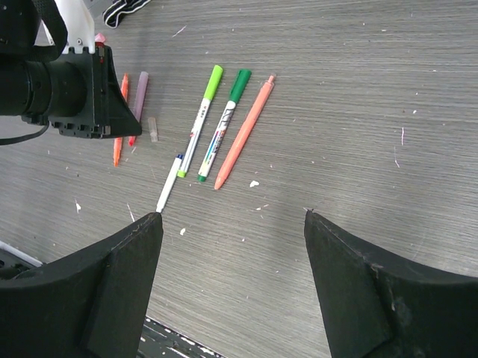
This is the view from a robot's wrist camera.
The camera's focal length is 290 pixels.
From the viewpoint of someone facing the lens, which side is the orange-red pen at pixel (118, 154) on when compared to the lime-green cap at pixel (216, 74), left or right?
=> Right
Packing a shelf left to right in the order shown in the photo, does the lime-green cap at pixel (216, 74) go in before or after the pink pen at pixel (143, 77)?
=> After
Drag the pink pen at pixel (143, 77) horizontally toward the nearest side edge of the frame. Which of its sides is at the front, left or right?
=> Left
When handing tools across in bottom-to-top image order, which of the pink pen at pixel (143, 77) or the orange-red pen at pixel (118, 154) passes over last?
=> The pink pen
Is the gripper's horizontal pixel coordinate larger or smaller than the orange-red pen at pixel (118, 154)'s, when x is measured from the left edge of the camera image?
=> Larger
